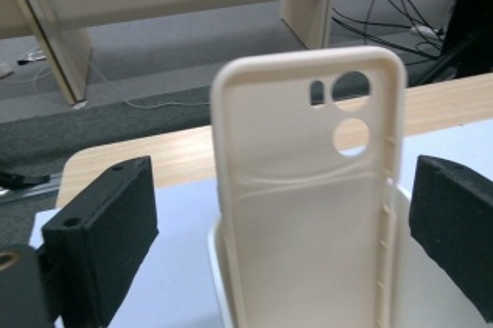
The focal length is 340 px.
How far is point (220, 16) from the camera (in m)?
2.231
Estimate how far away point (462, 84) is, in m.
0.434
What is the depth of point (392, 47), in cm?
174.1
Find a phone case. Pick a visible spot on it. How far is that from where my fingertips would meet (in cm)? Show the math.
Where the fingertips would meet: at (284, 173), depth: about 11.4 cm
Phone case: at (304, 198), depth: about 15.9 cm
Forward = object depth - fingertip depth = 15.9 - 11.4 = 4.5 cm
Right of the fingertips: about 1.3 cm
Down from the fingertips: about 1.5 cm
Straight-line distance = sqrt(forward^2 + right^2 + down^2) = sqrt(4.5^2 + 1.3^2 + 1.5^2) = 4.9 cm
